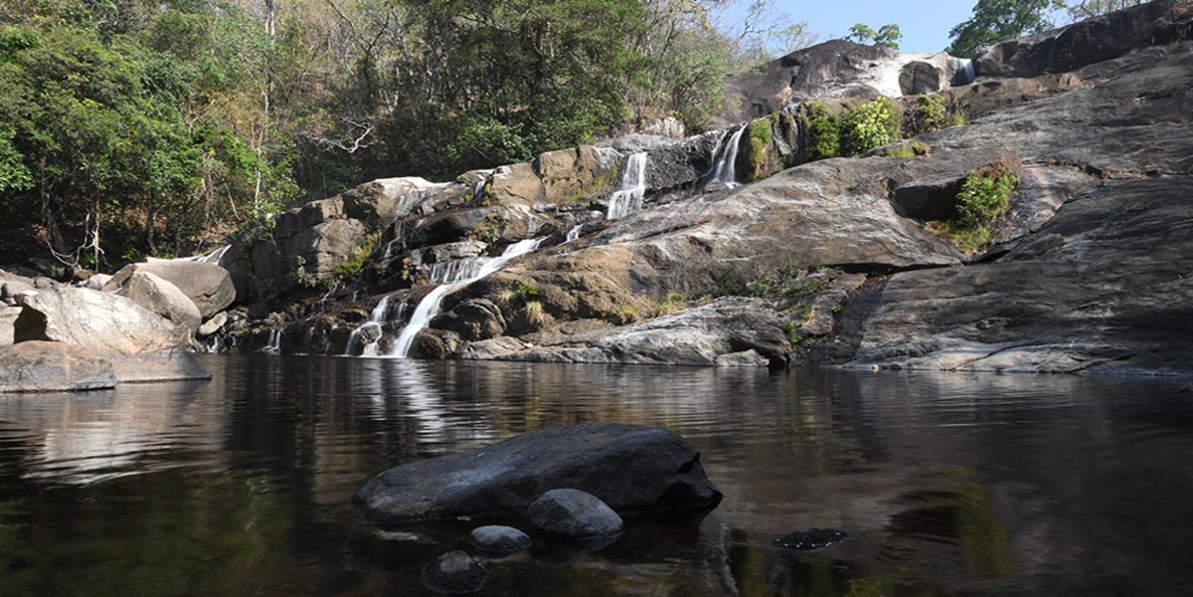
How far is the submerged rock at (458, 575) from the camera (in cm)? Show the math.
Edge pixels: (422, 572), (487, 572)
Physical size ~ 24.5 cm
Apparent size = 487 - 422 = 65 px
Focal length ~ 750 px
Distance from the camera = focal length * physical size / apparent size = 750 * 24.5 / 65 = 282.7 cm
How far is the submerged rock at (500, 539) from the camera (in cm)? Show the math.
Edge pixels: (469, 539), (531, 539)
Physical size ~ 27.5 cm
Apparent size = 531 - 469 = 62 px
Distance from the camera = focal length * physical size / apparent size = 750 * 27.5 / 62 = 332.7 cm
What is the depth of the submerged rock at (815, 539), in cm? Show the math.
Edge pixels: (774, 544), (846, 533)
Physical size ~ 32.6 cm
Apparent size = sqrt((846 - 774)**2 + (544 - 533)**2) = 73 px
Distance from the camera = focal length * physical size / apparent size = 750 * 32.6 / 73 = 334.9 cm
